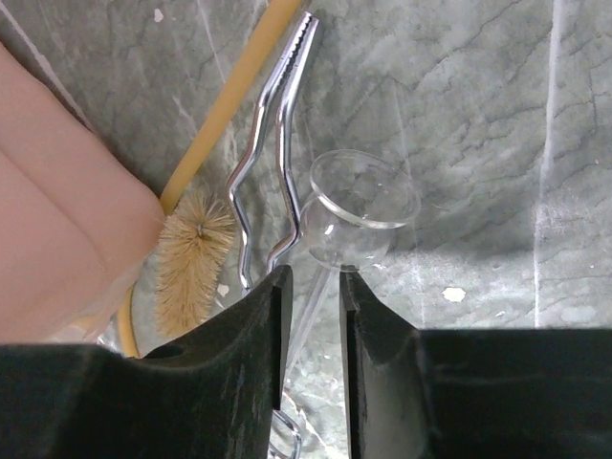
Estimate the real-world distance between the bristle brush at (191, 253) and the spot at pixel (105, 55). Answer in a sentence.
They're about 8.6 cm apart.
What distance separates the spot at pixel (80, 87) from the amber rubber tubing at (225, 105)? Tell me briefly.
7.6 cm
What depth would a depth sensor at the camera report for the bristle brush at (191, 253)? Answer in a sentence.
It's roughly 17.4 cm from the lens.
Which lies at a shorter distance from the camera: the spot at pixel (466, 83) or the amber rubber tubing at (225, 105)? Answer in a sentence.
The closer one is the spot at pixel (466, 83).
Less than 30 cm from the camera: is that where the spot at pixel (28, 56) is? Reply YES or NO.
YES
